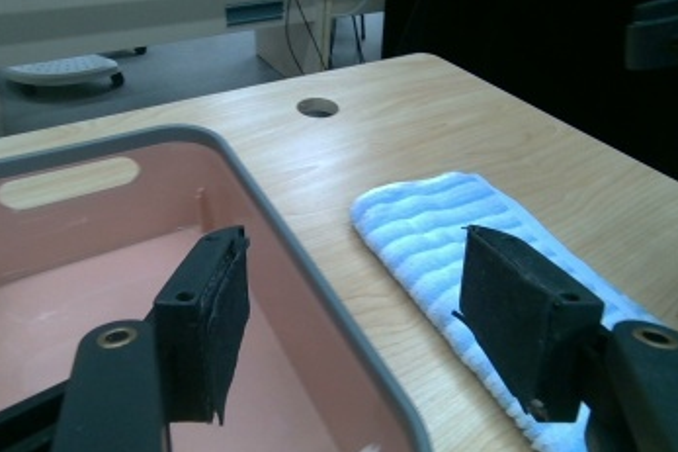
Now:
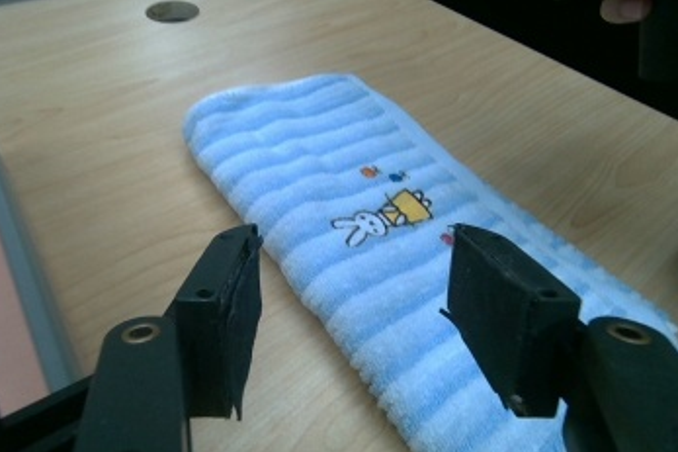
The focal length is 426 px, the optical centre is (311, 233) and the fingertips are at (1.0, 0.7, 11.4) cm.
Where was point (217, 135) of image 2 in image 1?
[382, 221]
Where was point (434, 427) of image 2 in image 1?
out of view
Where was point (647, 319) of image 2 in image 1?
out of view
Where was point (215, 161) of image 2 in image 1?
[383, 242]
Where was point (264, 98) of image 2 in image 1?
[413, 192]
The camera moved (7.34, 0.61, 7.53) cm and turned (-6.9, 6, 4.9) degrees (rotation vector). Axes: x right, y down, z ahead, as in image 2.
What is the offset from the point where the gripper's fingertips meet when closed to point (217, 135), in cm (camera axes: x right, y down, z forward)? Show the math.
Match in image 1: (382, 221)
Lens distortion: small
Corrected for the turn = (382, 221) rotated by (6.9, -6, -4.9) degrees = (334, 166)
Parallax in x = 334 - 217 = 117 px
Pixels from centre = 334 - 311 = 23 px
Depth = (focal length * move right - pixels from centre * move ahead) / parallax = (426 * 7.34 - 23 * 7.53) / 117 = (3126.84 - 173.19) / 117 = 2953.65 / 117 = 25.2 cm
Right of the camera = (x - centre x) * depth / focal length = (217 - 311) * 25.2 / 426 = -5.6 cm
Down from the camera = (y - centre y) * depth / focal length = (135 - 233) * 25.2 / 426 = -5.8 cm
Offset = (right, down, depth) - fingertips = (-5.6, -5.8, 25.2) - (1.0, 0.7, 11.4) = (-6.6, -6.5, 13.8) cm
Between the fingers? no
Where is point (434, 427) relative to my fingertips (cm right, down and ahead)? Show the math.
Match in image 1: out of view, so can't triangulate
Depth by eye ≈ 16.1 cm
Right of the camera = (x - centre x) * depth / focal length = (434 - 311) * 16.1 / 426 = 4.6 cm
Down from the camera = (y - centre y) * depth / focal length = (427 - 233) * 16.1 / 426 = 7.3 cm
Offset = (right, down, depth) - fingertips = (4.6, 7.3, 16.1) - (1.0, 0.7, 11.4) = (3.6, 6.6, 4.7) cm
Between the fingers? no
